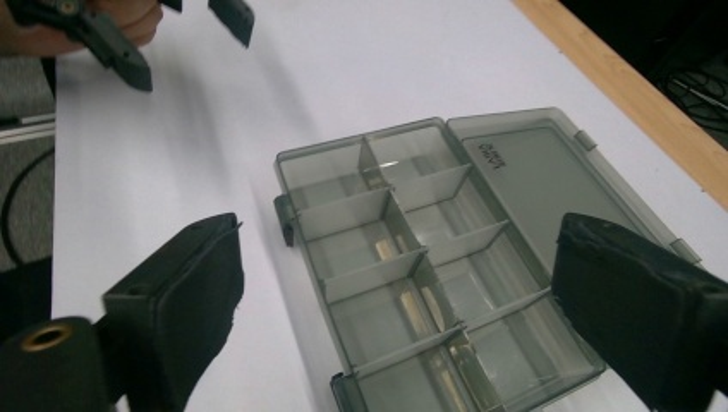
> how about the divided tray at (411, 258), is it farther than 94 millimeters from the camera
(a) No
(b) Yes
b
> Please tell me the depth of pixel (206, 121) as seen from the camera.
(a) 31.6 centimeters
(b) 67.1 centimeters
a
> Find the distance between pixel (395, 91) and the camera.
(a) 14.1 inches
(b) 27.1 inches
a
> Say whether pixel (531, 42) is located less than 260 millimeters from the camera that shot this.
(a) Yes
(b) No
b
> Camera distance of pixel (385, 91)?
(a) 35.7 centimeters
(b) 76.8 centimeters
a
